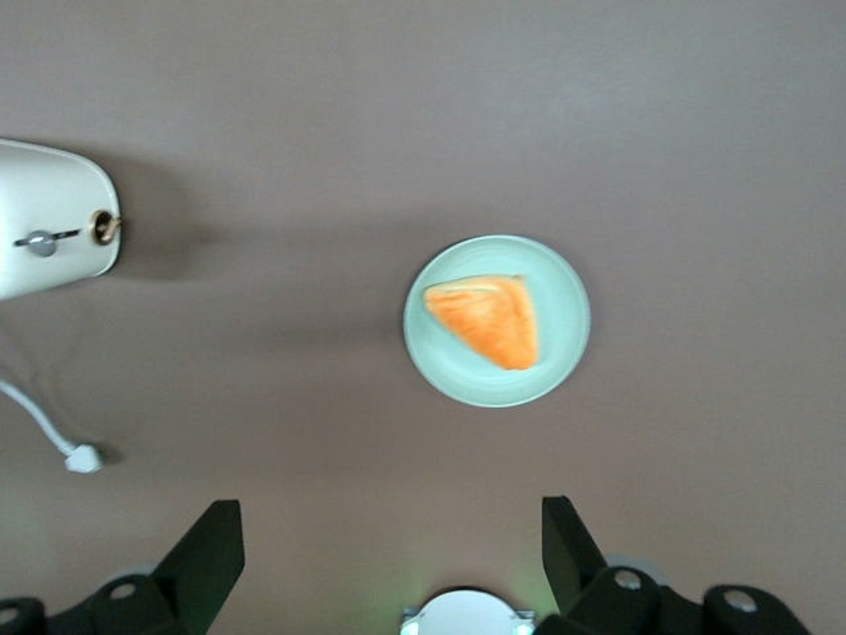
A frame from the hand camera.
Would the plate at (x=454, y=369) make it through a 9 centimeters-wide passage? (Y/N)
N
